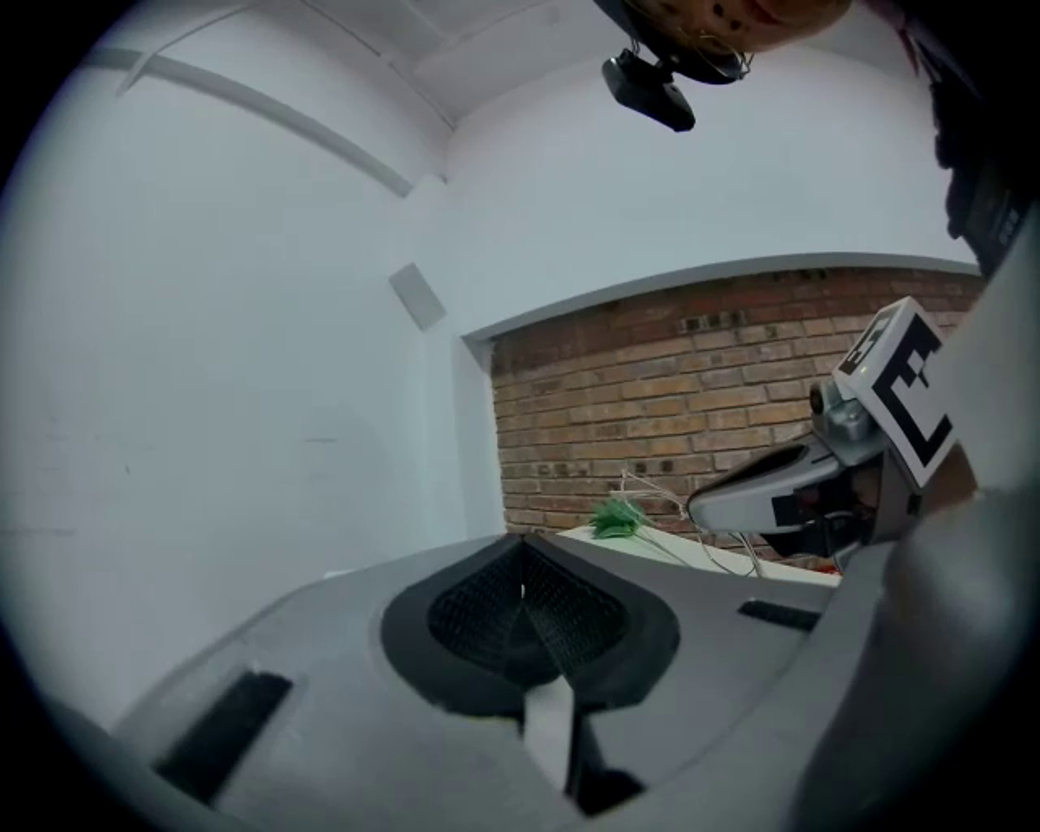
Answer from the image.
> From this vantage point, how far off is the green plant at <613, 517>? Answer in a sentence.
I'd say 55.6cm.
